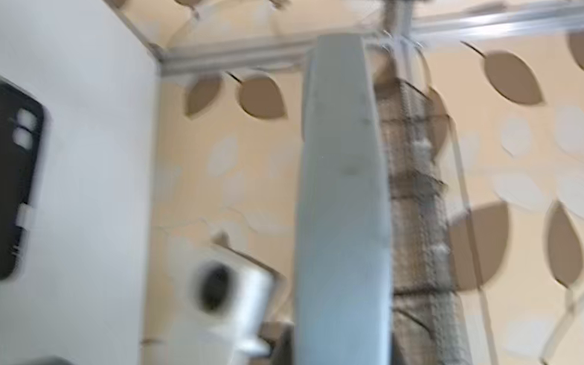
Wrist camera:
(1) How much distance separates the camera from the spot at pixel (x=559, y=90), in millimeters?
Solution: 760mm
(2) camera to the spot at pixel (x=525, y=358) distance pls
Use millimeters.
Solution: 694mm
(3) What's the z-distance of the spot at pixel (x=580, y=166) from the camera, in millimeters?
Solution: 730mm
(4) Distance to the spot at pixel (x=427, y=33) exceeds distance to the spot at pixel (x=8, y=250) by how much, in millimeters?
Solution: 326mm
(5) Range to the spot at pixel (x=247, y=173), in millimeters?
Solution: 825mm
(6) In the actual world, the spot at pixel (x=427, y=33) is how far from the spot at pixel (x=417, y=149), in millimeters?
Solution: 198mm
(7) How far back from the lens is the spot at pixel (x=417, y=149), in millimeters?
Solution: 736mm
(8) what's the real distance the spot at pixel (x=525, y=358) to the spot at pixel (x=247, y=173)
Use millimeters.
Solution: 468mm
